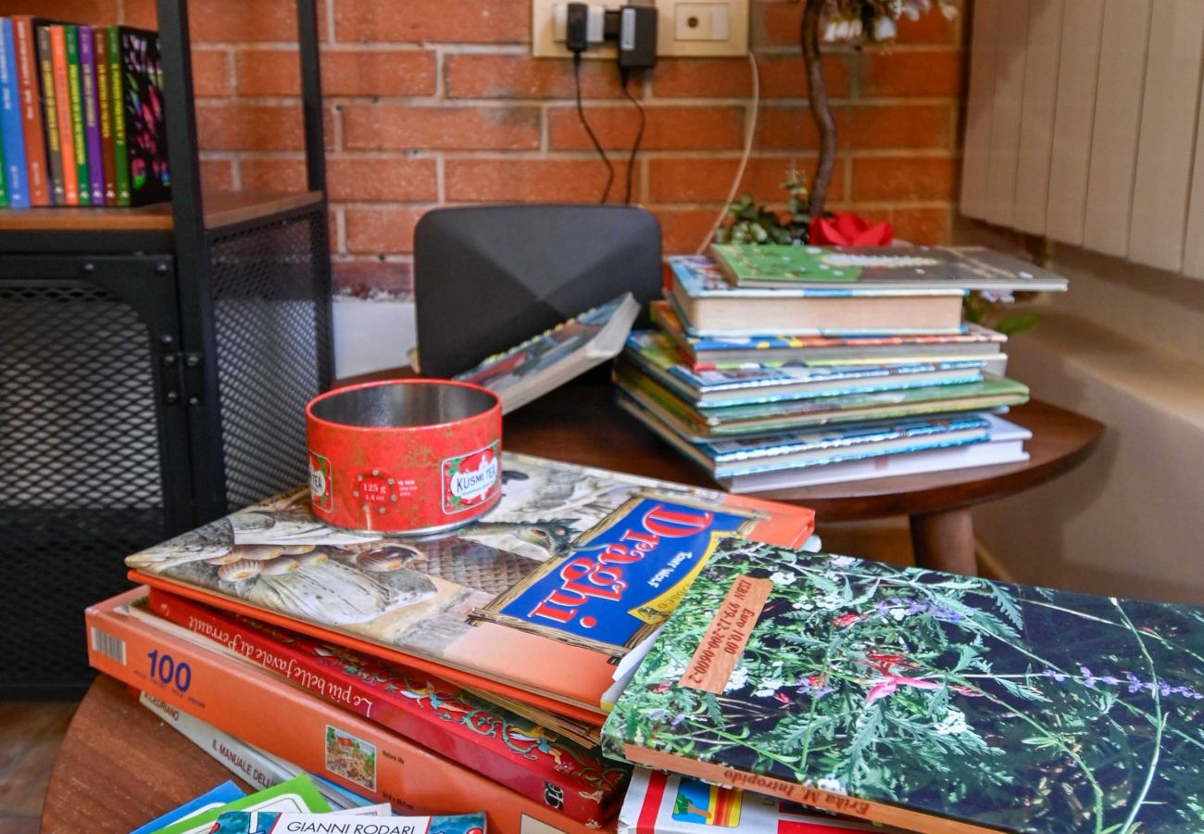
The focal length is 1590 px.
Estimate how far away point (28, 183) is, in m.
1.737
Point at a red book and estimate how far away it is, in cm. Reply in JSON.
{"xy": [31, 108], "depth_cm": 172.6}
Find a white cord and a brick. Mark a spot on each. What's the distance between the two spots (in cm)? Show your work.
White cord: at (745, 158), depth: about 201.3 cm
Brick: at (340, 71), depth: about 198.0 cm
Gap in the image plane: about 51.7 cm
Depth gap = 201.3 - 198.0 = 3.3 cm
Total distance = sqrt(gap in the image plane^2 + depth gap^2) = sqrt(51.7^2 + 3.3^2) = 51.8 cm
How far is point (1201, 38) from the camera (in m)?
1.516
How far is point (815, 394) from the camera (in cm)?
141.8
